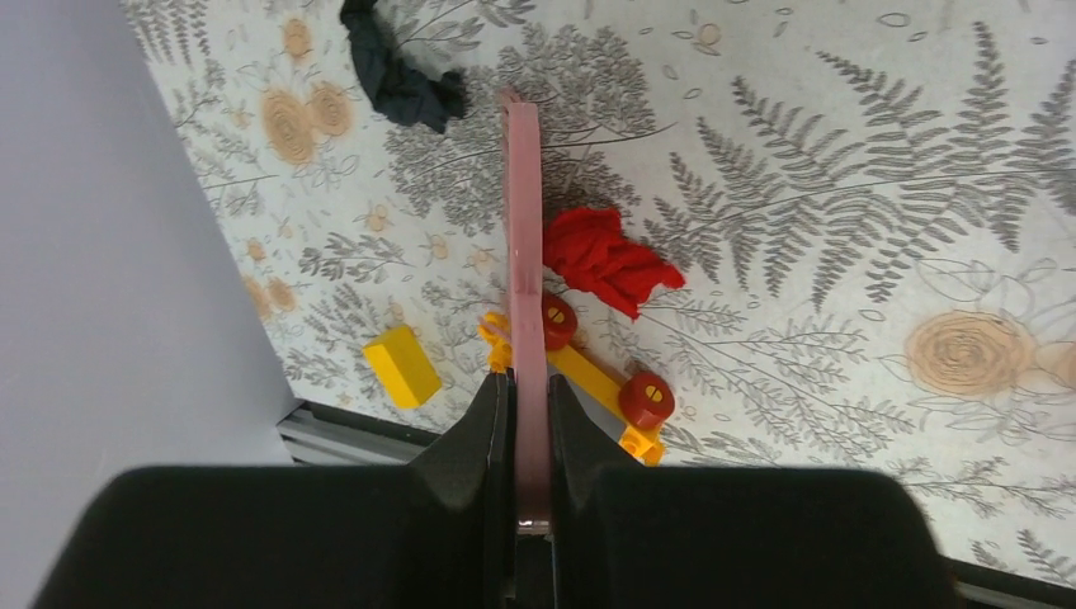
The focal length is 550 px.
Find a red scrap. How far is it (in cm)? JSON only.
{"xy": [610, 267], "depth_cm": 25.6}
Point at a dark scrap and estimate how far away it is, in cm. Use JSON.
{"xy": [413, 98], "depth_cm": 26.0}
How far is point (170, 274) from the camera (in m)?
0.436
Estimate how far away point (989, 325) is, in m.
0.204
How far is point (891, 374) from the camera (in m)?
0.230
